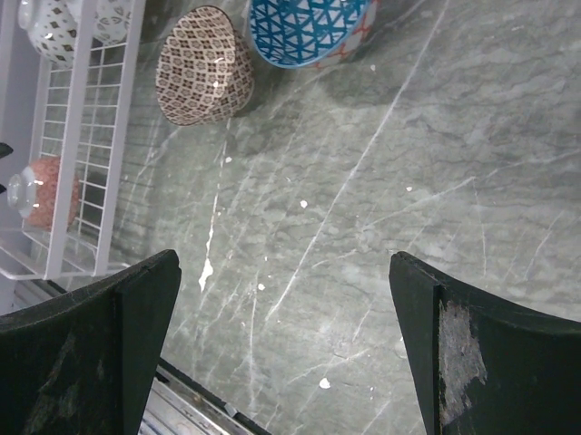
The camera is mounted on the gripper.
How far does the camera sit from the surface at (389, 148)? Use cm. A rough figure will do. 28 cm
How far does the camera sit from the surface at (474, 107)? Use cm. A rough figure will do. 25 cm
How far does the camera sit from the surface at (185, 73)? Use cm. A rough figure will do. 38 cm
How far does the camera sit from the surface at (309, 265)? Use cm. A rough figure will do. 32 cm
How far does the camera sit from the surface at (226, 250)? Use cm. A rough figure will do. 38 cm
